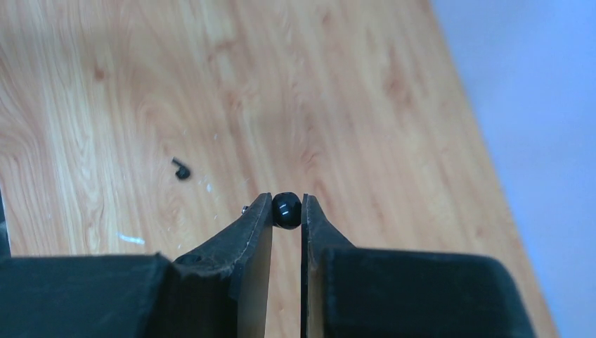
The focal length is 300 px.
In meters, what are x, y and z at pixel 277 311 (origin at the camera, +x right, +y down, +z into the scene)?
(-0.022, 0.183, 0.381)

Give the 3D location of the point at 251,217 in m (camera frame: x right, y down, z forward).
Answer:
(-0.016, 0.018, 0.112)

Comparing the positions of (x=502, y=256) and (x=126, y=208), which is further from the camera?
(x=502, y=256)

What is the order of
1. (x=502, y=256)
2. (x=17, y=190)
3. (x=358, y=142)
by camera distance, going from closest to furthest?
(x=17, y=190), (x=358, y=142), (x=502, y=256)

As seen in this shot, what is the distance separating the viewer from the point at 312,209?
12.0cm

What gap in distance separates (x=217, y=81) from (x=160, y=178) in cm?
15.5

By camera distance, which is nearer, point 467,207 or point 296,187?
point 296,187

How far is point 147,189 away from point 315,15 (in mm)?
377

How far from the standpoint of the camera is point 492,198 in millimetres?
527

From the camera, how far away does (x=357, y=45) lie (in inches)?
20.09

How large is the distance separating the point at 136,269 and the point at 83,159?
1.297 feet

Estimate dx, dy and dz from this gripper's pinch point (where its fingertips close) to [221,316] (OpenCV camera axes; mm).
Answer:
(-8, 10, -92)

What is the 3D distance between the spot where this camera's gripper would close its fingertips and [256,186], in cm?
26.3

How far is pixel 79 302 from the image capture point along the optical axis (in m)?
0.031

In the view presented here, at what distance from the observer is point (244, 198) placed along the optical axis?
400 millimetres

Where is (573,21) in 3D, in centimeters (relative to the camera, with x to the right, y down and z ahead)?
(37.4, -19.6, 40.3)

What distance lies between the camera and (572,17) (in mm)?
403

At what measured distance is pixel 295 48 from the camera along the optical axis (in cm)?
47.3

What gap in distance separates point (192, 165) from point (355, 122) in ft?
0.832

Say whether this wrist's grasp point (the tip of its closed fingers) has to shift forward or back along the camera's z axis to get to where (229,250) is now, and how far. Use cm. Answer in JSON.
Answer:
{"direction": "back", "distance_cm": 6.8}

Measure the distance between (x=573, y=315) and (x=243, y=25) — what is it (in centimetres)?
69.2

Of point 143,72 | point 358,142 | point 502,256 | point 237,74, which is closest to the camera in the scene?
point 143,72

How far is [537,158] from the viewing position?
478 millimetres

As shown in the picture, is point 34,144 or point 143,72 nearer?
point 34,144

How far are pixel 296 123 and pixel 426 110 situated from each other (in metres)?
0.242

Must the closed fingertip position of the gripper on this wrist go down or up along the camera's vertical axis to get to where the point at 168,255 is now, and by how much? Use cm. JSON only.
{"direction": "down", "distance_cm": 8.7}

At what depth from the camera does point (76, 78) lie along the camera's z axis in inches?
14.55
